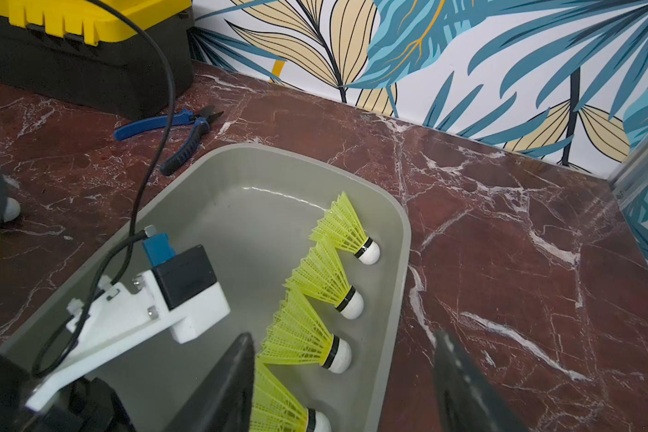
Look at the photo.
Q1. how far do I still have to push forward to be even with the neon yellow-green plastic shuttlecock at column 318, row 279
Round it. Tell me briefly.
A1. 6 inches forward.

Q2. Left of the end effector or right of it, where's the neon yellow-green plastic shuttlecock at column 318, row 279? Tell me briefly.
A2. Hmm, left.

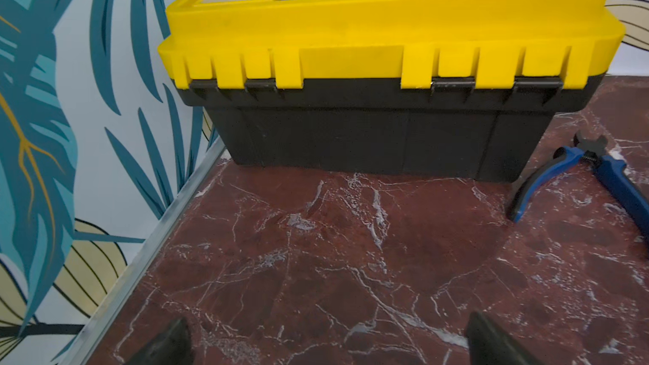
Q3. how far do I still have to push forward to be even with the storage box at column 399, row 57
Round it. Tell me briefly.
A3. 6 inches forward.

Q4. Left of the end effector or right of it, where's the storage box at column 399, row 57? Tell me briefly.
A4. Hmm, right.

